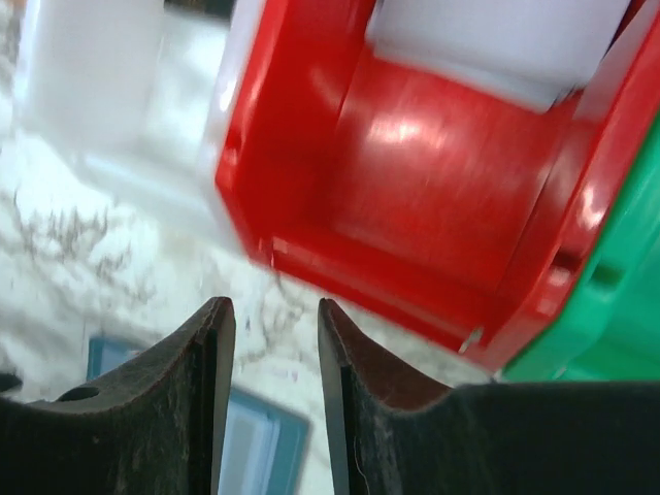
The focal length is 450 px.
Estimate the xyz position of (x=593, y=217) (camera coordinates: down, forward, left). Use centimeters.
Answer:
(-0.8, 12.1, -6.8)

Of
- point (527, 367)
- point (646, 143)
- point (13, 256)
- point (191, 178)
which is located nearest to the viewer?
point (646, 143)

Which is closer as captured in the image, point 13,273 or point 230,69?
point 230,69

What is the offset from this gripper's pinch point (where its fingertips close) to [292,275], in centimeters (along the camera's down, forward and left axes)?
(-0.7, 5.2, -0.1)

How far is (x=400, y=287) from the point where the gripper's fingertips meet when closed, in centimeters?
5.7

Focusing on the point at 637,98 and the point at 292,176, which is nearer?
the point at 637,98

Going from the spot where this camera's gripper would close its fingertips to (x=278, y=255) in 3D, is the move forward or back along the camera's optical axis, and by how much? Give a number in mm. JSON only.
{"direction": "forward", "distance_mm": 51}

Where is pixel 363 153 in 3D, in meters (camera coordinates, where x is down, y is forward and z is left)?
(-0.046, 0.221, -0.016)

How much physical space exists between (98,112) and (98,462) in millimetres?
232

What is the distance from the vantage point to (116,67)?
0.235m

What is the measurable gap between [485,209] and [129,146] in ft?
0.666

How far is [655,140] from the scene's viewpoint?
4.53 inches

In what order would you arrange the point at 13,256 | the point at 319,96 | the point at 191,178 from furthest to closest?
the point at 13,256 → the point at 191,178 → the point at 319,96

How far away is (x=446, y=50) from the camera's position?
0.192 meters

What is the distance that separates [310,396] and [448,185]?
13.6cm

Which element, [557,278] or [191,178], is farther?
[191,178]

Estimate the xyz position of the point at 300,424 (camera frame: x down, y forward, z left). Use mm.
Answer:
(99, 249, 17)

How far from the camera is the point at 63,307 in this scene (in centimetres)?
31.1

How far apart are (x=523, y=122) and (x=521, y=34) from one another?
0.035 meters

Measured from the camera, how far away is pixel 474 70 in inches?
7.61

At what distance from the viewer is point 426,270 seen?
0.704 feet

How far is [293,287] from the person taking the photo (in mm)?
246

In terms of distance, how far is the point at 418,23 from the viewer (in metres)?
0.194

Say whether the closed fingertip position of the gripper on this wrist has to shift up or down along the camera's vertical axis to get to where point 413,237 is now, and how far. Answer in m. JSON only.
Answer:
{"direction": "up", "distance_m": 0.024}

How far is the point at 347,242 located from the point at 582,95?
113 mm

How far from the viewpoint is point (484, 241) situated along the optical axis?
208mm

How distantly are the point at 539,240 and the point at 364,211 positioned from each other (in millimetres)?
91
